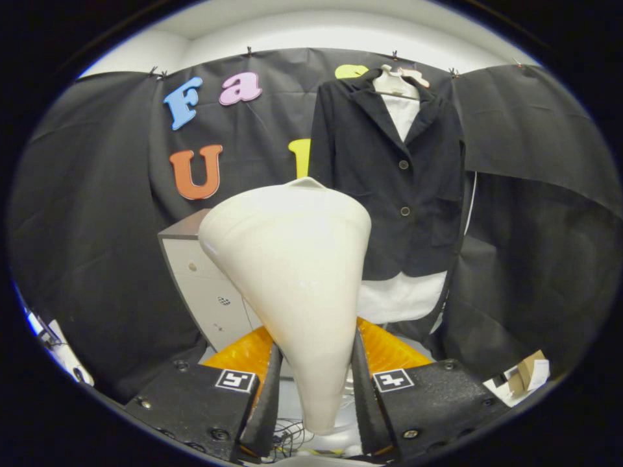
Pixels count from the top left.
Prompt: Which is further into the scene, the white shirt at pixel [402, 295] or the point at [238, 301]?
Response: the point at [238, 301]

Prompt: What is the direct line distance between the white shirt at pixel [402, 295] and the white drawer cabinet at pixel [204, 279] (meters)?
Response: 0.569 m

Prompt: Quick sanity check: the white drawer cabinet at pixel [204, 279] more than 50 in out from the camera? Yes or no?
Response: no

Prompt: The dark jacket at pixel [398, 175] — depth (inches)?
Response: 15.6 in

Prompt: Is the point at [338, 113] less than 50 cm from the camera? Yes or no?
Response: yes

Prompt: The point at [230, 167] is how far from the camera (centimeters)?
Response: 73.4 cm

